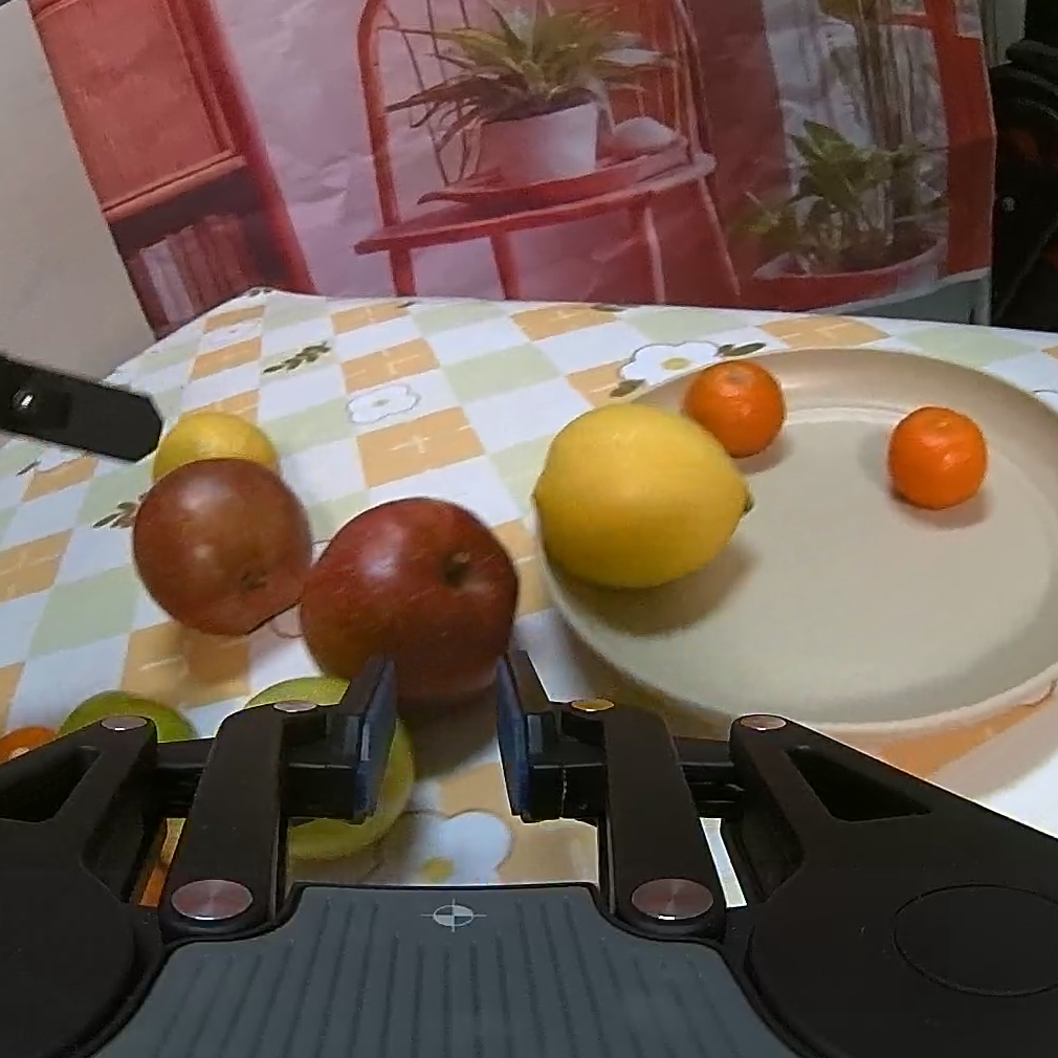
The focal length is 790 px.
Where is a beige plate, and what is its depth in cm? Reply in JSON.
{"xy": [855, 613], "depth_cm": 20.9}
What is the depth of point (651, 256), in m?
0.96
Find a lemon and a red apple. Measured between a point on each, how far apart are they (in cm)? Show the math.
Lemon: at (639, 499), depth: about 22.3 cm
Red apple: at (413, 585), depth: about 20.3 cm
Gap in the image plane: about 6.8 cm
Depth gap = 22.3 - 20.3 = 2.0 cm
Distance = sqrt(gap in the image plane^2 + depth gap^2) = sqrt(6.8^2 + 2.0^2) = 7.1 cm
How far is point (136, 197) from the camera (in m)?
0.83
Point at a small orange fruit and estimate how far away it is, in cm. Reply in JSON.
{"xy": [937, 452], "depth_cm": 22.0}
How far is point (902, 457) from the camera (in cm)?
23.1
